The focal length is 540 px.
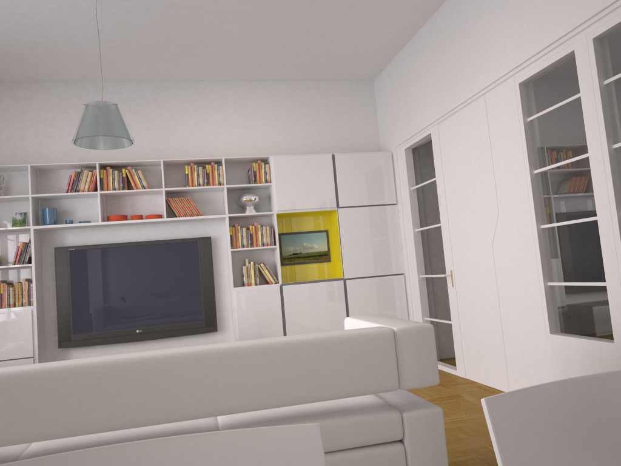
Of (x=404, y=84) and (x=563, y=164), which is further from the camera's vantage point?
(x=404, y=84)

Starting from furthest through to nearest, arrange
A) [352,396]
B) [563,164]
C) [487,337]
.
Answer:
1. [487,337]
2. [563,164]
3. [352,396]

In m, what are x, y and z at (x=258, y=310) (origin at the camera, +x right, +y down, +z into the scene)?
(-0.57, 0.98, 5.93)

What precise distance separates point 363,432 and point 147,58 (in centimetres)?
475

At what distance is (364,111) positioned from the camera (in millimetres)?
6879

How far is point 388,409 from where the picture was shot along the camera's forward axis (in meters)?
2.27

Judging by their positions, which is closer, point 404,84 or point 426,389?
point 426,389

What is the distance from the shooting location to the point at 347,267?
620cm

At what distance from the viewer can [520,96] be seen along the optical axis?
13.1 ft

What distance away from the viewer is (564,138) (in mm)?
3612

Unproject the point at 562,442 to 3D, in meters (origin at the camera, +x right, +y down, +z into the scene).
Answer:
(0.35, 0.30, 0.74)

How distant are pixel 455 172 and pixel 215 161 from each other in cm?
271

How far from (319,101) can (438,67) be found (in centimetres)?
191

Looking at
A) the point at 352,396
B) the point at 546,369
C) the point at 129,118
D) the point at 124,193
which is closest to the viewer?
the point at 352,396

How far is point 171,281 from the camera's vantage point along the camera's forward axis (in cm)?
598

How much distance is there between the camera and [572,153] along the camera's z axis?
355cm

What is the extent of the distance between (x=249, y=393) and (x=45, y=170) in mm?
4778

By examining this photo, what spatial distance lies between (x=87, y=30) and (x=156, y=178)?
177cm

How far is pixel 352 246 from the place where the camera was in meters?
6.24

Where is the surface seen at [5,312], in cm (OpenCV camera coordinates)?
(-306, 91, 540)

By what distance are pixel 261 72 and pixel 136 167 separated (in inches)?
71.8

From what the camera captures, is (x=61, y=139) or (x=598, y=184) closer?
(x=598, y=184)

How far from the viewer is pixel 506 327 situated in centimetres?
435
